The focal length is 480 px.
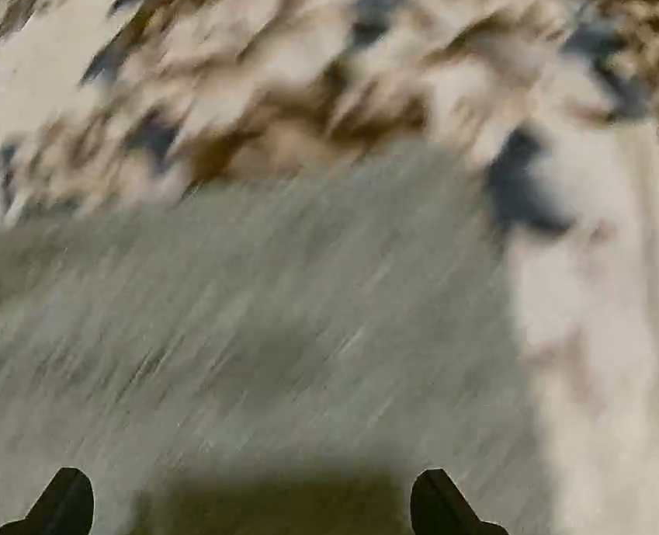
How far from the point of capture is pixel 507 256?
220 millimetres

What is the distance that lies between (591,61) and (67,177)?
33.9cm

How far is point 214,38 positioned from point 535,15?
0.685 ft

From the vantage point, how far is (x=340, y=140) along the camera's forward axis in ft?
0.809

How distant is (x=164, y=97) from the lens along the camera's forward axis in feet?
0.902

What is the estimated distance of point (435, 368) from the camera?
20.5cm

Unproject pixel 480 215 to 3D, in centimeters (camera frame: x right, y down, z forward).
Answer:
(7.5, -2.7, 22.5)

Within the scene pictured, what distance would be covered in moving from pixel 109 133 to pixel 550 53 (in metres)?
0.280

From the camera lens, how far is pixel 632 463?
187 millimetres

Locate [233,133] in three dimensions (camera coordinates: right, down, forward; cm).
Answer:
(-5.2, -7.7, 25.8)

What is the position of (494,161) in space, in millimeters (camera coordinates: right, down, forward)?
(86, -57, 233)

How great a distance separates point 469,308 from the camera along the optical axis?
21.1cm

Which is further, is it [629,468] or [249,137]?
[249,137]

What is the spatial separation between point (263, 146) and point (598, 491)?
24.9cm

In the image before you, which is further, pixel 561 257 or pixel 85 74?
pixel 85 74

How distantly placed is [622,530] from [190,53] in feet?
1.232

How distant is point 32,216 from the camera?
265 millimetres

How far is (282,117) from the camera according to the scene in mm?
256

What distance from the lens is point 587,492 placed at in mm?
187

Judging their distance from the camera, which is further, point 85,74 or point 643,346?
point 85,74

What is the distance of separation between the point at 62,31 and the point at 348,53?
0.252 m
